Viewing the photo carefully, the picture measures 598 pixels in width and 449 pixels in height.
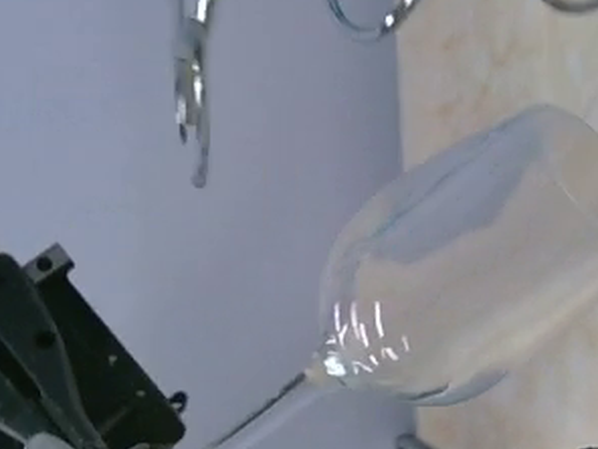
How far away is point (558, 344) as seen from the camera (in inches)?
19.85

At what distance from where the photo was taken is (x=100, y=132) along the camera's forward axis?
85.8 cm

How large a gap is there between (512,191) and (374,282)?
47mm

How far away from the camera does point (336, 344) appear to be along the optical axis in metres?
0.23

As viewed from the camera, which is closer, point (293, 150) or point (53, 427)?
point (53, 427)

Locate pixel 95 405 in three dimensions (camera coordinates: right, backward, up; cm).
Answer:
(-7.8, -30.8, -7.0)

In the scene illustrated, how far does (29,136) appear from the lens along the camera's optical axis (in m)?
0.85

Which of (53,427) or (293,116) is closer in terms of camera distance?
(53,427)

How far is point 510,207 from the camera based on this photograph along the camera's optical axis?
22.1 centimetres

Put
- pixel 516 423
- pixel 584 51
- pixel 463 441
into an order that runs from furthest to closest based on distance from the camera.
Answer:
pixel 463 441, pixel 516 423, pixel 584 51

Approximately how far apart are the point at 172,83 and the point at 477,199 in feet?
2.24

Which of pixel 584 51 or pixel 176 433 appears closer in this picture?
pixel 176 433

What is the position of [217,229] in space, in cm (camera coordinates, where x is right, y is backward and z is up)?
(-8.6, -87.1, -0.7)

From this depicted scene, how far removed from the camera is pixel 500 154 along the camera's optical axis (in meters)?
0.23

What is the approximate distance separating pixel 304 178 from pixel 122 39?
231 mm

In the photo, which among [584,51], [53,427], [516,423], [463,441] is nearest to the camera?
[53,427]

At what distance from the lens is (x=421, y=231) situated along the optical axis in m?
0.23

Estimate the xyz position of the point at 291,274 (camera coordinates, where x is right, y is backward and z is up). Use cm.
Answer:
(-0.6, -88.1, -5.6)

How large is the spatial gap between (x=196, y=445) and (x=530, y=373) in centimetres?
43.8

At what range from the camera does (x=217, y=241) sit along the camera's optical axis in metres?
0.87

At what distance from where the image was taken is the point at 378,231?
232mm

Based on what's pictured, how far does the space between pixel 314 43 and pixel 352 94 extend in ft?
0.22

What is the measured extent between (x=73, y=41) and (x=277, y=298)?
332mm
